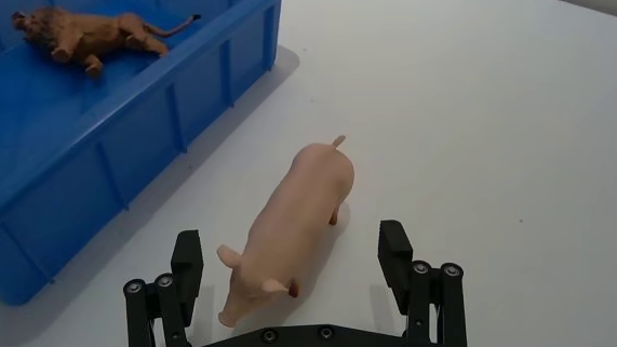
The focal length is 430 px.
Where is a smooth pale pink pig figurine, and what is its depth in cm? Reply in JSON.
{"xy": [285, 231], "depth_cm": 16.9}
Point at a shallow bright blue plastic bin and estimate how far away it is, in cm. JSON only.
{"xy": [45, 149], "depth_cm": 15.7}
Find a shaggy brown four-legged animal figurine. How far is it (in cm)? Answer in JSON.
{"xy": [75, 37], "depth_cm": 26.9}
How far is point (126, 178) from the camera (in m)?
0.21
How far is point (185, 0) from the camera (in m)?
0.33
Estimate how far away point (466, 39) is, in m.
0.36
